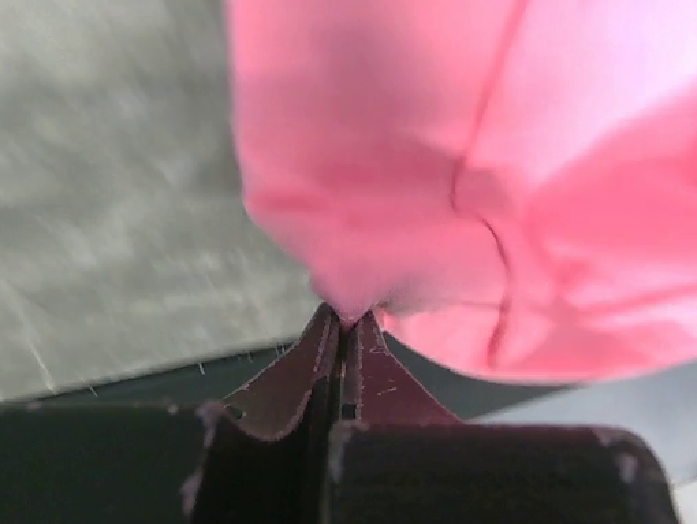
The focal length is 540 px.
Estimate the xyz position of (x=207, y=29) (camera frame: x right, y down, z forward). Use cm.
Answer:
(-3.6, -5.8, 13.4)

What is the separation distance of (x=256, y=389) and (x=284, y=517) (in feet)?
0.10

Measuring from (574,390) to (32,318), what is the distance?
333 millimetres

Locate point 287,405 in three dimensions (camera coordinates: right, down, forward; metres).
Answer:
(-0.009, 0.021, 0.080)

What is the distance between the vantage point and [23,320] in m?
0.18

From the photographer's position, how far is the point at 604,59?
17.5cm

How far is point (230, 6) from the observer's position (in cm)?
13.2

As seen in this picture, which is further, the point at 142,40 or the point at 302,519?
the point at 142,40

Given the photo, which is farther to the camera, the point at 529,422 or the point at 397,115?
the point at 529,422

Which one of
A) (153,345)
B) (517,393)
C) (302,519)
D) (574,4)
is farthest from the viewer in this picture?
(517,393)

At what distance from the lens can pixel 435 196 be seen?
0.629 feet

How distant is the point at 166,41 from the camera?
0.13 metres

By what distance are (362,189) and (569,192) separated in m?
0.08

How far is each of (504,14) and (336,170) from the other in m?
0.07

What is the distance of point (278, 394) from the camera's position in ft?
0.28

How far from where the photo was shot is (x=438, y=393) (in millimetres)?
298

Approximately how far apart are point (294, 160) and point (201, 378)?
0.11 meters

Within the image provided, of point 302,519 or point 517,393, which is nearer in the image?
point 302,519

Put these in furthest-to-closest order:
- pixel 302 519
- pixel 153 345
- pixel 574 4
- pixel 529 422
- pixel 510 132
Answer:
pixel 529 422 → pixel 153 345 → pixel 510 132 → pixel 574 4 → pixel 302 519

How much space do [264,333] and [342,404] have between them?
0.15 metres

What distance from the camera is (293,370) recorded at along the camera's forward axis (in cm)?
9.7

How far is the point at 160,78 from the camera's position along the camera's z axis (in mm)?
139

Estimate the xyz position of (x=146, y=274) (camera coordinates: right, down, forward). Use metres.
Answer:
(-0.068, 0.004, 0.183)
